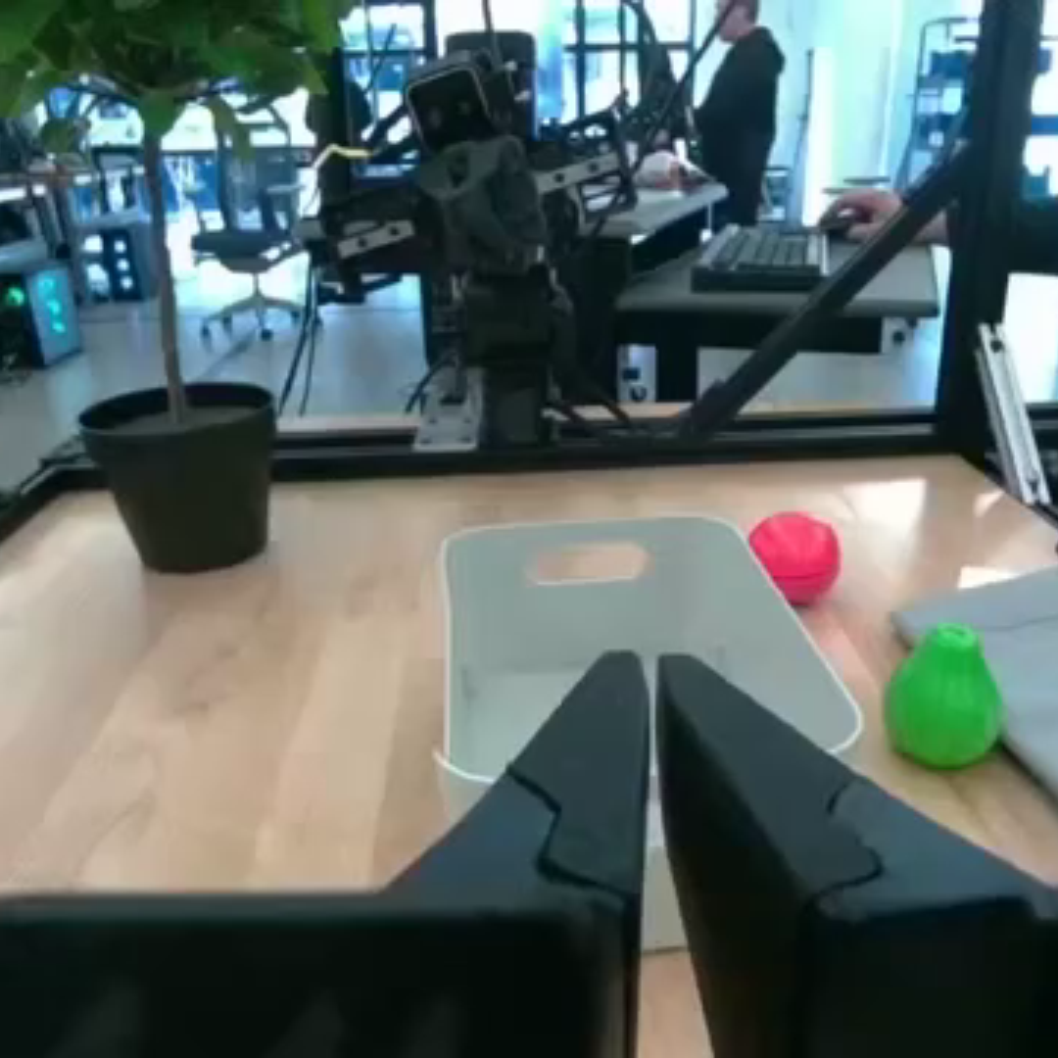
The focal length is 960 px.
the green toy fruit measured width ... 4 centimetres
